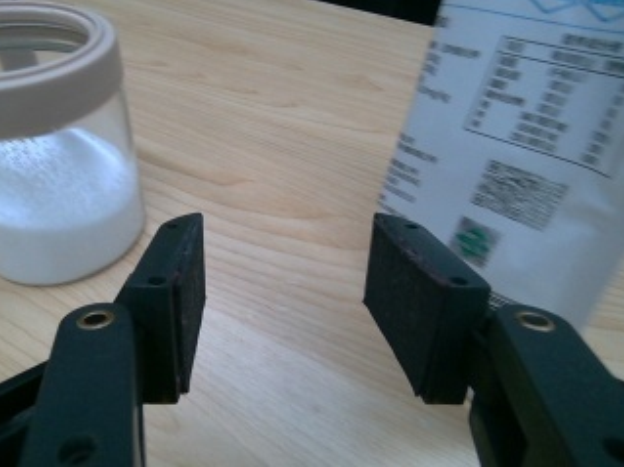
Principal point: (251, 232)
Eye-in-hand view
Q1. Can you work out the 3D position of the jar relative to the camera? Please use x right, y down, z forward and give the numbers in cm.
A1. -7.0, -3.9, 12.6

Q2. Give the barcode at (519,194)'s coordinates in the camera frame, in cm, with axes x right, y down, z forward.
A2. 7.8, -1.1, 12.3

